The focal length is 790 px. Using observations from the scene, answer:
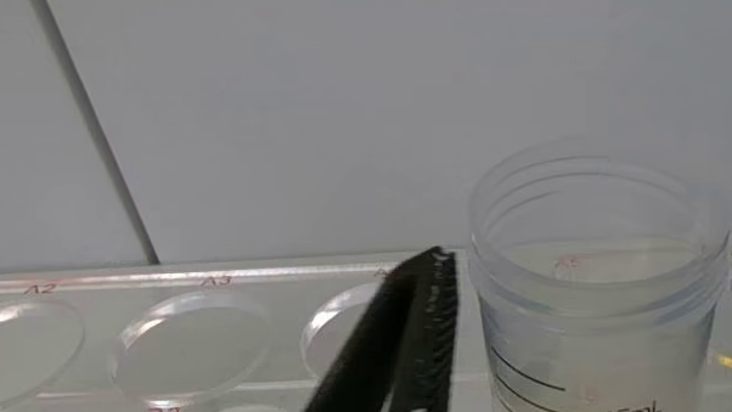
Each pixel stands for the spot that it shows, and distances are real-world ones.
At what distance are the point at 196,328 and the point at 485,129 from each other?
0.112m

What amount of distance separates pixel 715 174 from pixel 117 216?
0.208m

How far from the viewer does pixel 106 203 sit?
11.67 inches

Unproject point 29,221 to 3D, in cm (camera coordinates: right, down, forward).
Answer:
(-11.4, 0.7, 30.6)

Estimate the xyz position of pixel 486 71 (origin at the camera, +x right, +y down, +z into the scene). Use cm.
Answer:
(3.8, -4.2, 24.9)

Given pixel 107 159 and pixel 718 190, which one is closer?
pixel 718 190

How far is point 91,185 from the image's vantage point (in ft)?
0.961

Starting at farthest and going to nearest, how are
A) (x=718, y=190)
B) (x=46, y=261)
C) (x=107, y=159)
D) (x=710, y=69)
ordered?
(x=46, y=261) → (x=107, y=159) → (x=718, y=190) → (x=710, y=69)

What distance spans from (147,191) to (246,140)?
4.1 cm

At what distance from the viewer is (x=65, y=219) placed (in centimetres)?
30.3

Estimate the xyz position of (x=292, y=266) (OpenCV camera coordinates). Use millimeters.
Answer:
(-25, 22, 290)

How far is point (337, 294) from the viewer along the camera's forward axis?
269 mm

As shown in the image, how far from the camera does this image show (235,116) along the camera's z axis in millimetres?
270

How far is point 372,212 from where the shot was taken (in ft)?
0.934

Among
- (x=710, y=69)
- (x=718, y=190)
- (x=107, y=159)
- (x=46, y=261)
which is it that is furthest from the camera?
(x=46, y=261)

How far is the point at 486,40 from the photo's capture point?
24.4 cm

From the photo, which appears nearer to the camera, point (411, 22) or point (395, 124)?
point (411, 22)

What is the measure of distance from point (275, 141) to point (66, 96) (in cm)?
6.3

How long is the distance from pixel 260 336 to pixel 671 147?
147mm

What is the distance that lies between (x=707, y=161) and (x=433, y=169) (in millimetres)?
93

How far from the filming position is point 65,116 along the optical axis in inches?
10.95

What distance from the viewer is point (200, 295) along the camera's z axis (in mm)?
281
